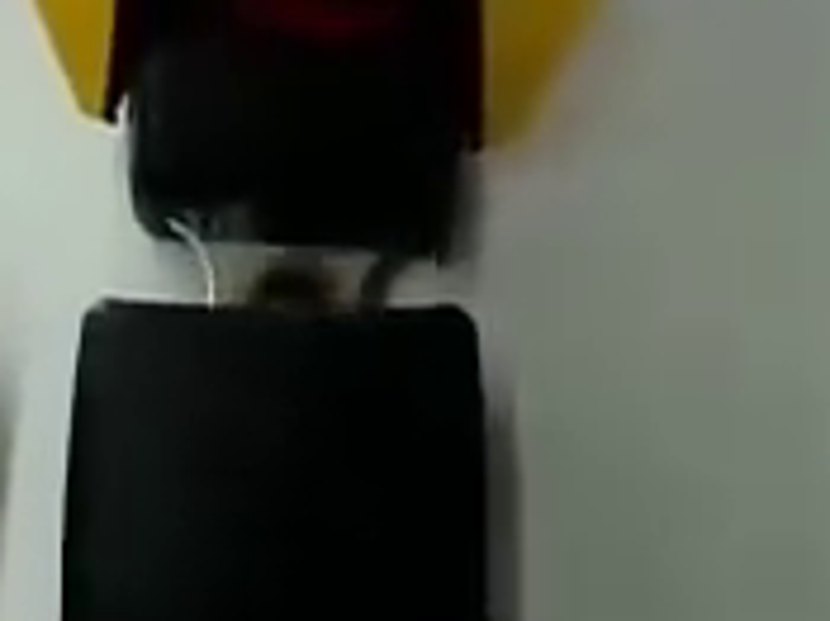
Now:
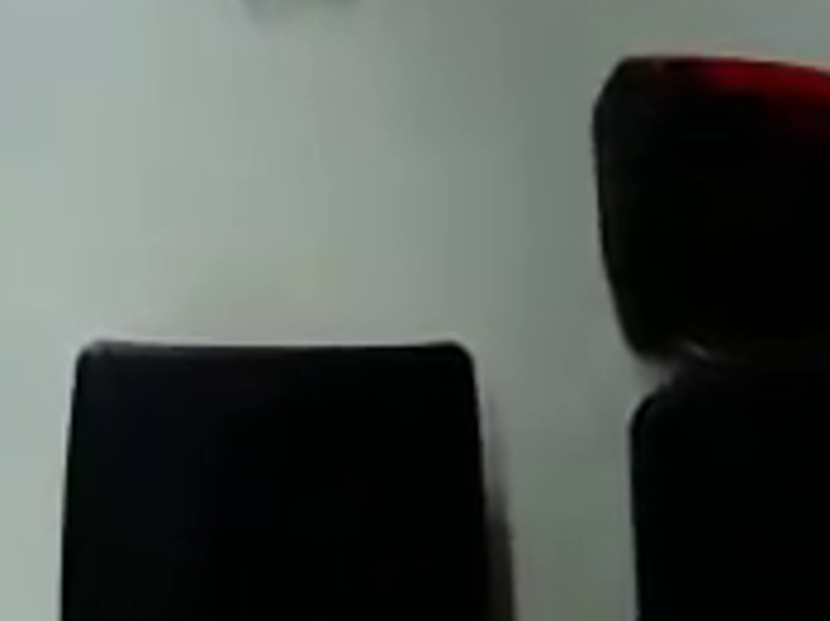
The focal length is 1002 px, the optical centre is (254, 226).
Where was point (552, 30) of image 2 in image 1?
out of view
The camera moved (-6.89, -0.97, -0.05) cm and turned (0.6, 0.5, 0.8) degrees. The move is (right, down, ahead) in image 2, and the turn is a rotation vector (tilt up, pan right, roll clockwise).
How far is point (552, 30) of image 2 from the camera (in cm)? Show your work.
In image 1: out of view, so can't triangulate
Depth: about 17.8 cm
